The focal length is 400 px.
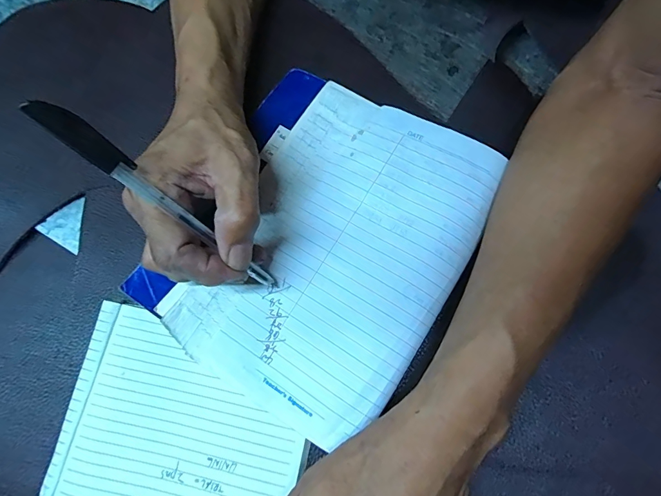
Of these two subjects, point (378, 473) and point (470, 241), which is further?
point (470, 241)

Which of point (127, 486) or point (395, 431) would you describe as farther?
point (127, 486)

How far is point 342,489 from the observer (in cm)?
19.2

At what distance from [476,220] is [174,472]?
9.38 inches

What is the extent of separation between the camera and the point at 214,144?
22.0cm

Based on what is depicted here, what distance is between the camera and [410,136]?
271mm

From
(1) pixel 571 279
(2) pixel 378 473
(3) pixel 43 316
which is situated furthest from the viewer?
(3) pixel 43 316

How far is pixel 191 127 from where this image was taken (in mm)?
226

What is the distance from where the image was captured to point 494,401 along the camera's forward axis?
0.645 feet

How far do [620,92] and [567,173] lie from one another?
55 millimetres

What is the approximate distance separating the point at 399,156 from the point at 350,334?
122 mm

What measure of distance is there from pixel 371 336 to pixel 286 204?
10.7 centimetres

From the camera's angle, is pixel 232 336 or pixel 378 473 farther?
pixel 232 336

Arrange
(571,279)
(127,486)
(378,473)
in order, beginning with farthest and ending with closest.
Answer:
(127,486)
(571,279)
(378,473)

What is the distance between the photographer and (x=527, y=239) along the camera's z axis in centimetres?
21.7

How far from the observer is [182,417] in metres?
0.246

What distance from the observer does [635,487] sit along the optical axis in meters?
0.223

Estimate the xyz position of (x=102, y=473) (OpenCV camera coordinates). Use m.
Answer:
(-0.135, 0.133, 0.237)

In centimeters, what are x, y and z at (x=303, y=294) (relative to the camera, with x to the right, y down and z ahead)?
(-1.7, 2.9, 25.5)

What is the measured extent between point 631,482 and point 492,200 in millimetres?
176

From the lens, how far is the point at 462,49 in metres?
0.320

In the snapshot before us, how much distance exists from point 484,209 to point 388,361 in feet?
0.371

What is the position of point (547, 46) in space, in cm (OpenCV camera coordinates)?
(17.0, -15.8, 31.4)
